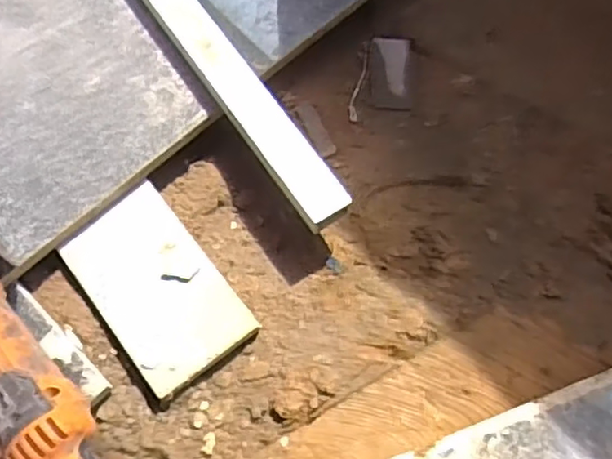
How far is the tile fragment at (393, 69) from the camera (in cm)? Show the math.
Opposite edges: (391, 38), (390, 109)
Real size: about 7.5 cm
Size in pixels = sqrt((391 - 390)^2 + (109 - 38)^2) = 71 px
Focal length: about 650 px
Distance = focal length * real size / size in pixels = 650 * 7.5 / 71 = 68.7 cm
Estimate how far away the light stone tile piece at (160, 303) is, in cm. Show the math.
Opposite edges: (102, 214), (216, 363)
Real size: about 16.7 cm
Size in pixels = sqrt((216 - 102)^2 + (363 - 214)^2) = 188 px
Distance = focal length * real size / size in pixels = 650 * 16.7 / 188 = 57.7 cm
